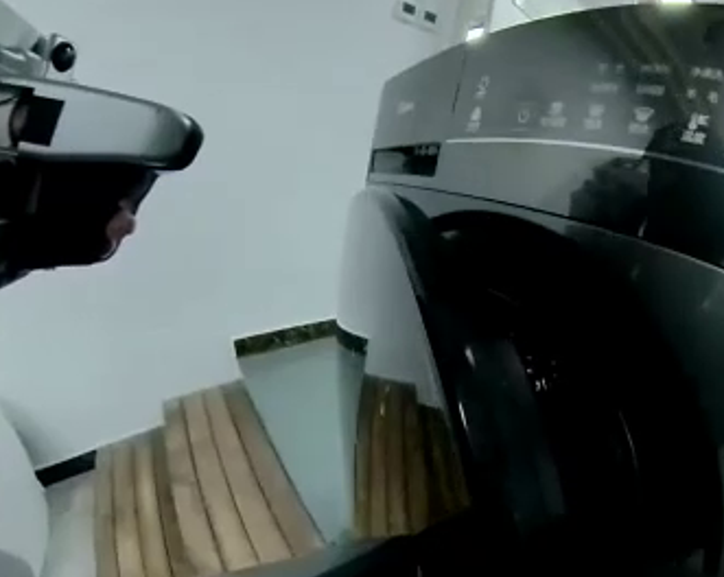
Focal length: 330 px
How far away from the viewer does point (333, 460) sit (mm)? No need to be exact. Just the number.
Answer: 959
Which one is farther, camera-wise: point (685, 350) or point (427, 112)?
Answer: point (427, 112)
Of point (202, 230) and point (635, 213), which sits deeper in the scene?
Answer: point (202, 230)
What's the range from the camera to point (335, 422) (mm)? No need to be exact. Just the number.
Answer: 1117
